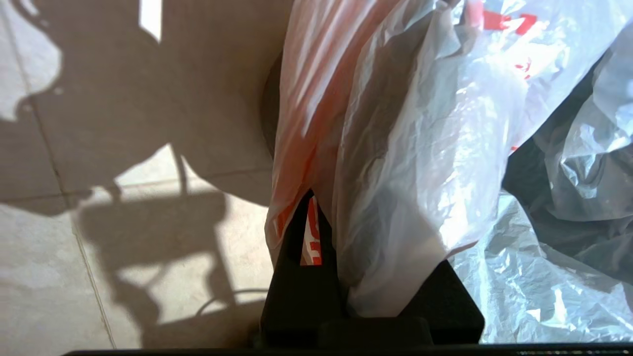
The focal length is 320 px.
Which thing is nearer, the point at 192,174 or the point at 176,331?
the point at 192,174

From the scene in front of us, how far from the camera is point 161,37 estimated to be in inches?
11.76

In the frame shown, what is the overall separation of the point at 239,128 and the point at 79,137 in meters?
0.15

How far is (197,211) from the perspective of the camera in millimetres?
379

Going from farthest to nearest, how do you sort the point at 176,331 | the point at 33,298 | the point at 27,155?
the point at 176,331 → the point at 33,298 → the point at 27,155

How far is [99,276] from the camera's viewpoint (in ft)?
1.20

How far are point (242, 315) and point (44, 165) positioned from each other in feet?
1.02

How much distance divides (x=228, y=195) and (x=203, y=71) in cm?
14.2

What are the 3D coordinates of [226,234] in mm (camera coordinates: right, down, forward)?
(-111, 69, 407)

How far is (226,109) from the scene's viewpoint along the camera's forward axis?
34.6 cm

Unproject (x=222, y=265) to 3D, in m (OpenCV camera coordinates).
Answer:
(-0.121, 0.113, 0.424)

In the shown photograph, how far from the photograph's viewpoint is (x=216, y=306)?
0.45m

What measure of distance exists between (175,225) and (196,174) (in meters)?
0.07

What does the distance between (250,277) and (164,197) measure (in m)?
0.17

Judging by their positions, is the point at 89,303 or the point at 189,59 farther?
the point at 89,303

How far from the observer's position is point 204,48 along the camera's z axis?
31.6cm

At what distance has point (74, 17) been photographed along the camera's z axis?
0.886 feet

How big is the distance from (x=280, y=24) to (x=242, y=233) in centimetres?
25.2

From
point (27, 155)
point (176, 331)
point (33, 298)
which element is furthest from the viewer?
point (176, 331)

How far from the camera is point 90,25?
276mm

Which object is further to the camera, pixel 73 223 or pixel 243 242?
pixel 243 242

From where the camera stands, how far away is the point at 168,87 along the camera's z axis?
317 mm

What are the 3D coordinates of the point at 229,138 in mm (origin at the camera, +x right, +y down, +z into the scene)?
(-95, -47, 360)
